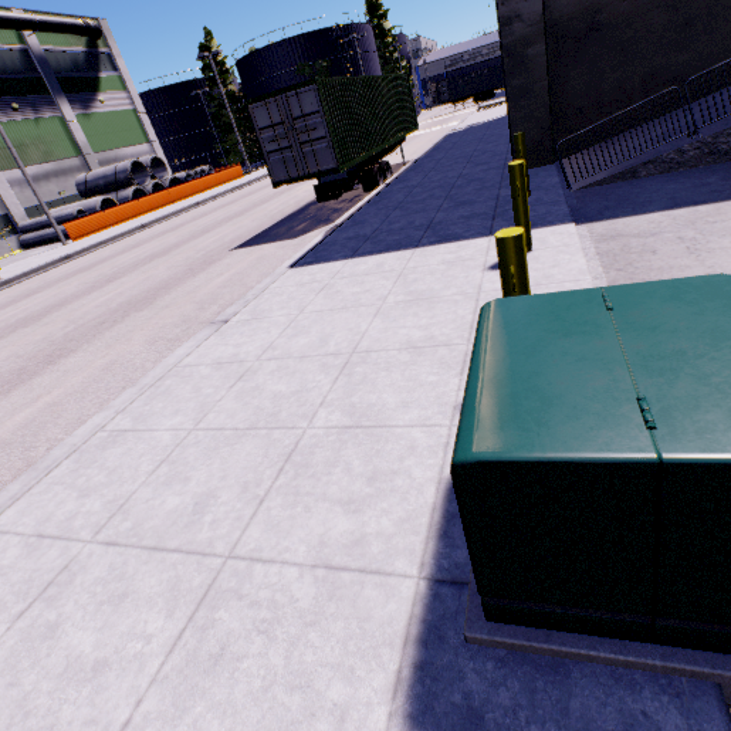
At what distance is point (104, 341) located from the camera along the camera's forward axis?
858cm

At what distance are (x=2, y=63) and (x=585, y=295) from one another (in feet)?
145

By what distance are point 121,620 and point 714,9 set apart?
45.6ft

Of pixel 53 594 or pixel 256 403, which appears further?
pixel 256 403

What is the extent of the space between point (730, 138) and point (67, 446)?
10634mm

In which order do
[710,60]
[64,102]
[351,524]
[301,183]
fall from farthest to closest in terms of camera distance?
[64,102], [301,183], [710,60], [351,524]

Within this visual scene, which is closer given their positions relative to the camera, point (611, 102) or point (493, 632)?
point (493, 632)

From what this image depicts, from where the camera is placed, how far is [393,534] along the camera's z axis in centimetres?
276

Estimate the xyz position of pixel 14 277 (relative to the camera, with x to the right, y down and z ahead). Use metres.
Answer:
(-14.38, -3.67, 18.75)

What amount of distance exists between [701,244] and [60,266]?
2300cm

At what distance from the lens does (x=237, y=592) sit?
2.71m

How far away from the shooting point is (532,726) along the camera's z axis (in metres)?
1.83

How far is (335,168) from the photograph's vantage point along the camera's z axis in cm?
1258

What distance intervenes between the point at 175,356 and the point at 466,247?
4.58 meters

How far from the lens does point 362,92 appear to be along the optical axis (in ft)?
48.1

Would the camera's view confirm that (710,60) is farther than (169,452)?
Yes

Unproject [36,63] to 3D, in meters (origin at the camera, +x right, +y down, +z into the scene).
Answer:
(-24.48, -22.58, 33.09)

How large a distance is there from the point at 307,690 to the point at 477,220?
7718 mm

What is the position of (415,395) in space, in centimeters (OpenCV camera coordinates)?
(43, 25, 394)

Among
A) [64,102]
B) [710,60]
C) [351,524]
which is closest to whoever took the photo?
[351,524]

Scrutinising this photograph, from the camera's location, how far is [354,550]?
9.01ft

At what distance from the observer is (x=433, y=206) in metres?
10.2

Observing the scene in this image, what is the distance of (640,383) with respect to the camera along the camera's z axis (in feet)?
5.62
